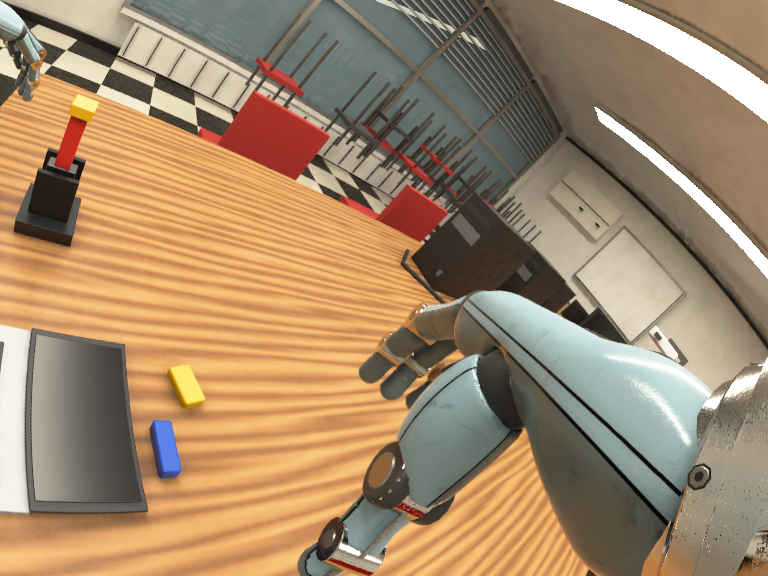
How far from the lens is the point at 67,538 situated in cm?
27.2

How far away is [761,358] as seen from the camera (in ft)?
13.189

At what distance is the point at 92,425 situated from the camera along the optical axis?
378 millimetres

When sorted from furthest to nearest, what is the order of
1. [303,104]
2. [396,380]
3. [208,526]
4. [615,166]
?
[615,166]
[303,104]
[208,526]
[396,380]

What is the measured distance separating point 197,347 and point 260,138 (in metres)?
1.320

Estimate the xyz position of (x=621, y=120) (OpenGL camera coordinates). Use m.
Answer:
(3.110, 2.193, -4.098)

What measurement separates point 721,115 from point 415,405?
12.232 feet

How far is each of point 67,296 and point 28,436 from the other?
264mm

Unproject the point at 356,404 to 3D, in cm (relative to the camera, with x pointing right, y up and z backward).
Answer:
(-6.2, -26.1, -84.3)

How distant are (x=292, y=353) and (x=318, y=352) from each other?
0.268 feet

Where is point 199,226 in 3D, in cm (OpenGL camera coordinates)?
(-45.8, 15.3, -88.1)

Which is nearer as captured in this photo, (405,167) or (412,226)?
(412,226)

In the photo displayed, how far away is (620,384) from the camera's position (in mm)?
61

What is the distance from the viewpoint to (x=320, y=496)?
593 millimetres

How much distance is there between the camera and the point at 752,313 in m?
4.140

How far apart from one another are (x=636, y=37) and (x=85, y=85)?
4.484 m

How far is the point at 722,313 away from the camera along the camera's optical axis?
4622 millimetres

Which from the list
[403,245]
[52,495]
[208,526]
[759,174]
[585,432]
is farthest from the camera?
[759,174]

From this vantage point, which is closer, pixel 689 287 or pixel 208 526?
pixel 208 526

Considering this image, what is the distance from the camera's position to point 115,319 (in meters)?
0.538

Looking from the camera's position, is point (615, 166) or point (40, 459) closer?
point (40, 459)

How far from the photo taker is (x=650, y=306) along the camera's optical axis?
5453 millimetres

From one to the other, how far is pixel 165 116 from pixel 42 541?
11.047 feet
